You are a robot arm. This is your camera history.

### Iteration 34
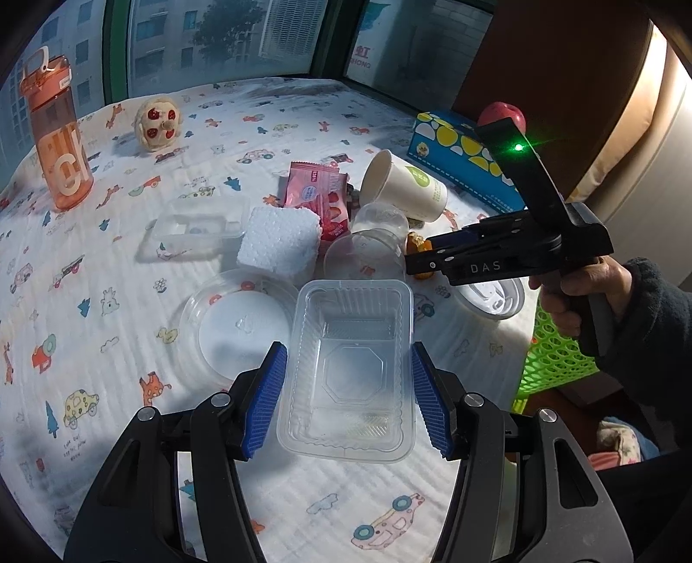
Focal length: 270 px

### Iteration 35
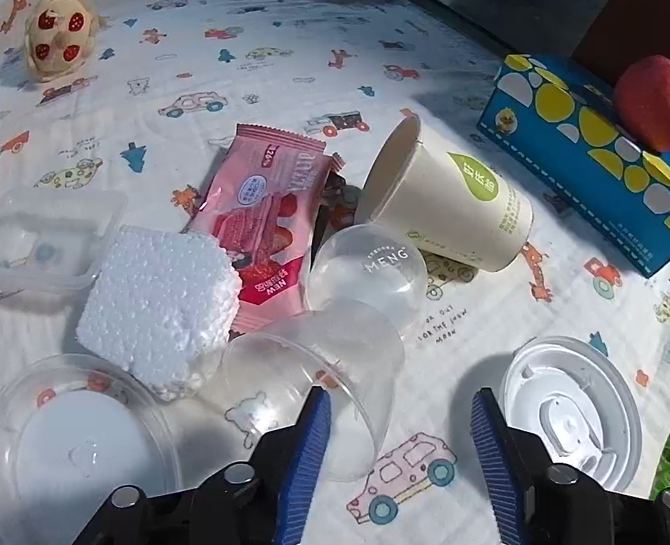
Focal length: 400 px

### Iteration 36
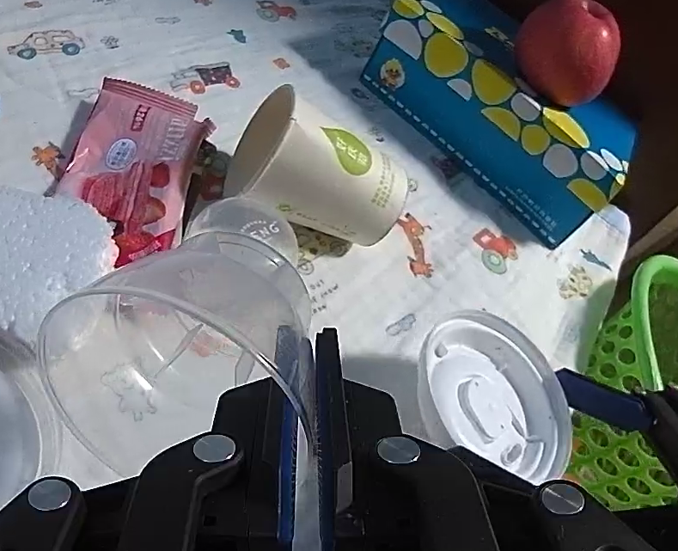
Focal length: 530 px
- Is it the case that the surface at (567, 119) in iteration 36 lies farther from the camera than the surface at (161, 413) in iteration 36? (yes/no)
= yes
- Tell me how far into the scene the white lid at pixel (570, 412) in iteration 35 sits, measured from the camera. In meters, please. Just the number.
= 0.177

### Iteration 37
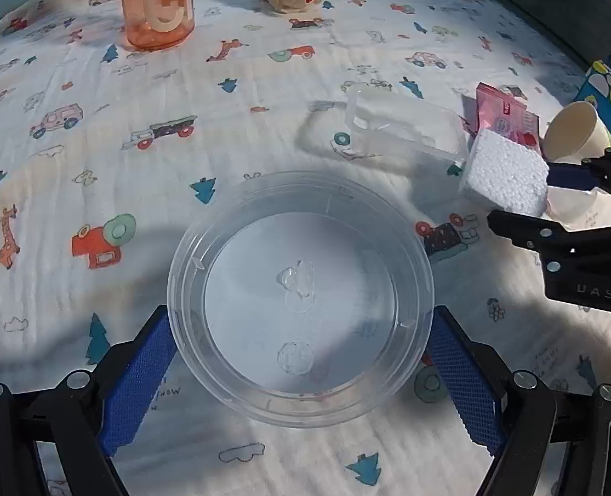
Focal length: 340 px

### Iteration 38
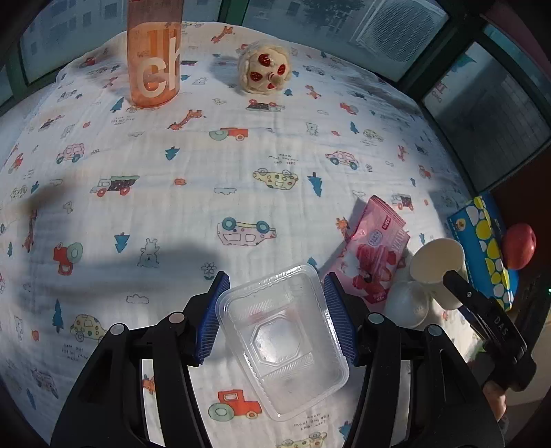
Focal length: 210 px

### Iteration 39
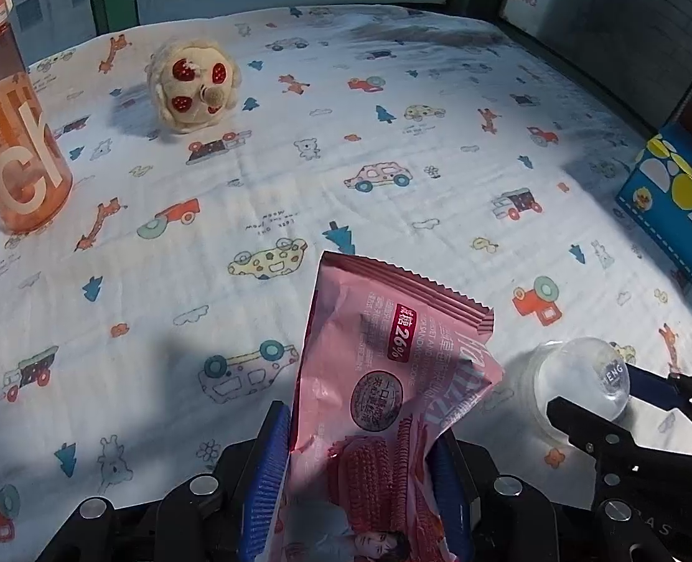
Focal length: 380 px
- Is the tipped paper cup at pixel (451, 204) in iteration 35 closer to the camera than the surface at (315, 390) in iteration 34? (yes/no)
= no
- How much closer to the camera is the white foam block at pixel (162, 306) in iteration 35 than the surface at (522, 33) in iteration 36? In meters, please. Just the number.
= 0.203
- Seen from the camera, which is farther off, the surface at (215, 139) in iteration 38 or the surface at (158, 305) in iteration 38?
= surface at (215, 139) in iteration 38
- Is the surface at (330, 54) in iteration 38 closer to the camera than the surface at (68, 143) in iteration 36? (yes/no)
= no
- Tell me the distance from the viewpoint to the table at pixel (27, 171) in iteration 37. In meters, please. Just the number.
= 0.185
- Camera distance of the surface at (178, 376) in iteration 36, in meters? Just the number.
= 0.148
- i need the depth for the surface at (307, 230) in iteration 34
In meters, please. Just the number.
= 0.212
